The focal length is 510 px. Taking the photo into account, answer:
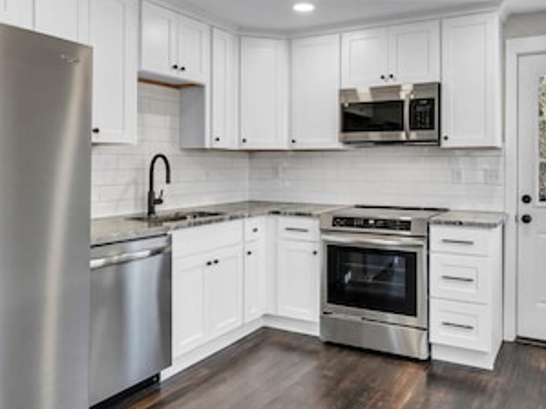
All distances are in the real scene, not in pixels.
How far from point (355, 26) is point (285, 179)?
146 cm

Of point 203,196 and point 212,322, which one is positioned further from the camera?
point 203,196

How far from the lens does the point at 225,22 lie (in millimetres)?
3921

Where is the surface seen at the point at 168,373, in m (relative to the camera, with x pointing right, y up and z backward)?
(-0.61, -1.00, -3.24)

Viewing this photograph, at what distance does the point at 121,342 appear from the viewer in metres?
2.83

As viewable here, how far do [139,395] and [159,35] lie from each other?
2.19 m

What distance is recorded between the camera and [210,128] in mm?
3889

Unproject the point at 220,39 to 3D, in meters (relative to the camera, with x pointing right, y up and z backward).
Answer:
(-0.40, 1.28, -3.92)

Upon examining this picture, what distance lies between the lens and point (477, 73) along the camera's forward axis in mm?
3356

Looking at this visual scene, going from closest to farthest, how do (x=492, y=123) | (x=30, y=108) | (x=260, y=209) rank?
(x=30, y=108)
(x=492, y=123)
(x=260, y=209)

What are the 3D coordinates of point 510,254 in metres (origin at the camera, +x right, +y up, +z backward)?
(1.73, -0.36, -3.61)

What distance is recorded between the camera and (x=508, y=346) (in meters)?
3.57

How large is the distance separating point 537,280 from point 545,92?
134cm

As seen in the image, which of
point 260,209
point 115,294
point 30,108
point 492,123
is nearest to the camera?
point 30,108

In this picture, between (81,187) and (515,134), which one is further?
(515,134)

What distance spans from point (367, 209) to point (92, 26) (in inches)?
90.7

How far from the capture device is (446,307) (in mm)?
3278

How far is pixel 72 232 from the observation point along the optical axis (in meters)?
2.29

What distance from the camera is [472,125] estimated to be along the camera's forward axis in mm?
3416

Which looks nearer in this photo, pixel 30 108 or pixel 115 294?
pixel 30 108

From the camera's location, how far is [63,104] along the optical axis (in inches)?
86.9

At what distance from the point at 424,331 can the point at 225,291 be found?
136 centimetres

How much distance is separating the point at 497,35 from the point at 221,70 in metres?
2.03
